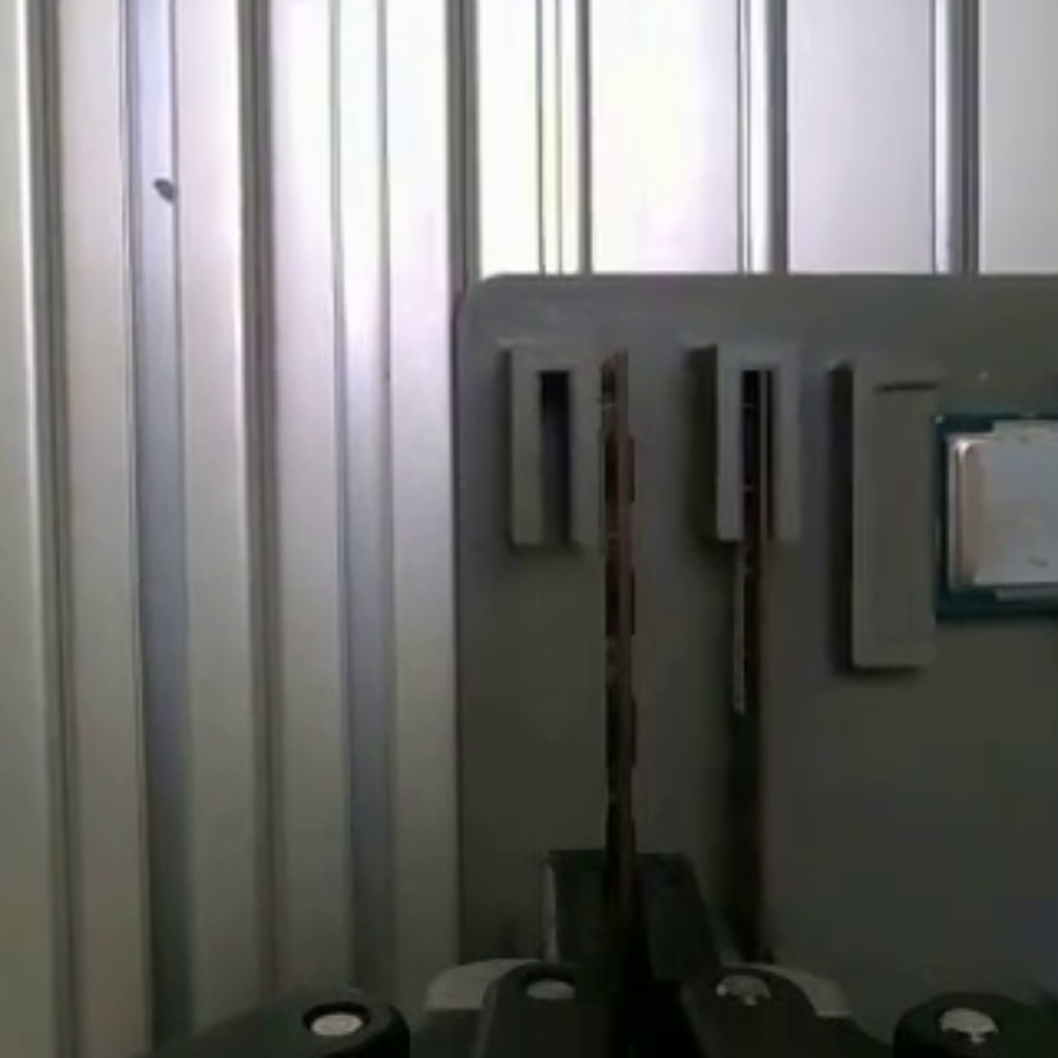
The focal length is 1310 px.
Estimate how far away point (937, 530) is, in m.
0.243
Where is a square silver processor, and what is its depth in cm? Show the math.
Location: (1033, 484)
Endpoints: (1029, 421), (1029, 593)
Size in the image = 593 - 421 = 172 px
Physical size: about 3.2 cm
Depth = focal length * physical size / size in the image = 1310 * 3.2 / 172 = 24.4 cm
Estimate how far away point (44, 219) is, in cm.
24.8
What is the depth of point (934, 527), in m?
0.243
